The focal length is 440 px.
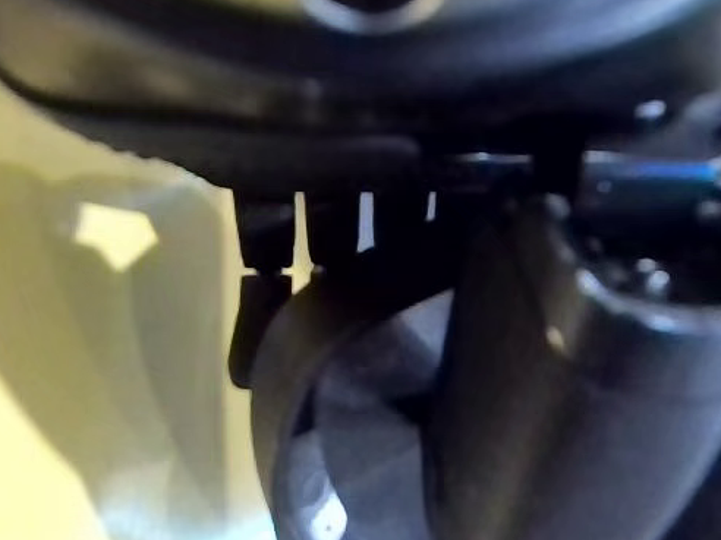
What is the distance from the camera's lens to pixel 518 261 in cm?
5.5

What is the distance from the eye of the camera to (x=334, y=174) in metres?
0.064

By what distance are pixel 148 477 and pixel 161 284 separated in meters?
0.066

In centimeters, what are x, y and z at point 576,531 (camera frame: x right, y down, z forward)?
(3.1, 3.8, 6.2)

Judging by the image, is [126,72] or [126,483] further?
[126,483]

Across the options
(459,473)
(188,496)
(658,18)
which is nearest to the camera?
(658,18)

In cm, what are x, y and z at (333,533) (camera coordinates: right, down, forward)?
(-0.5, 5.1, 8.5)

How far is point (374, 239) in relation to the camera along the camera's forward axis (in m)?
0.105

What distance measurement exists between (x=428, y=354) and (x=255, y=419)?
4.2cm

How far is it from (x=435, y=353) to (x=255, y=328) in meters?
0.054

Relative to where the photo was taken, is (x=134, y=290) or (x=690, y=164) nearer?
(x=690, y=164)

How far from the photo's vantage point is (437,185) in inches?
2.50

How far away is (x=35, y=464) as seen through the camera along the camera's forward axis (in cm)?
12.4

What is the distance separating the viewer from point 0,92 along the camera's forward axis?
0.329 feet

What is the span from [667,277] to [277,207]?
81 millimetres

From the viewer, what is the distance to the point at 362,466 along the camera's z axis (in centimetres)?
8.3

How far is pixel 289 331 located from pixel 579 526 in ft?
0.201

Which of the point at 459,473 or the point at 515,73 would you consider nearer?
the point at 515,73

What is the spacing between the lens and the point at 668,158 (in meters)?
0.049

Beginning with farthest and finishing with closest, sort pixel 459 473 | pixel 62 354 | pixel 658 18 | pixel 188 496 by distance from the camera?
pixel 188 496
pixel 62 354
pixel 459 473
pixel 658 18

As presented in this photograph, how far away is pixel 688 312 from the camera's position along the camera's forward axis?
0.045m

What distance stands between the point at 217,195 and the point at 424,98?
0.342ft

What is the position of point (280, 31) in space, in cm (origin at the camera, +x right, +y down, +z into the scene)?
(-0.9, -2.6, 4.9)
